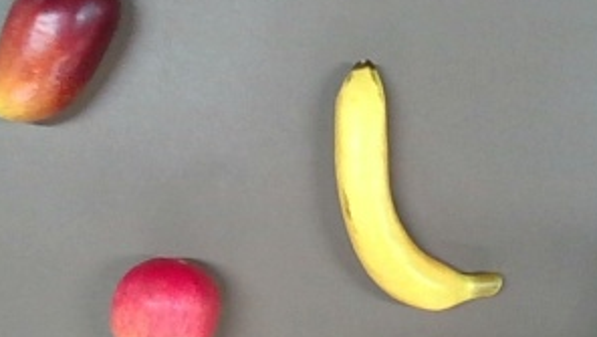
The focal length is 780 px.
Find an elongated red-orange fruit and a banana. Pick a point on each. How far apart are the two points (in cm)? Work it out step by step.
Elongated red-orange fruit: at (63, 23), depth ≈ 51.4 cm
Banana: at (408, 275), depth ≈ 55.6 cm
Offset across the image ≈ 28.6 cm
Depth offset = 55.6 - 51.4 = 4.2 cm
Total distance = √(offset across the image² + depth offset²) = √(28.6² + 4.2²) = 28.9 cm
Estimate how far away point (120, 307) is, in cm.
54.5
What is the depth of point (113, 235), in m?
0.60
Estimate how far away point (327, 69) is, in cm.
56.6
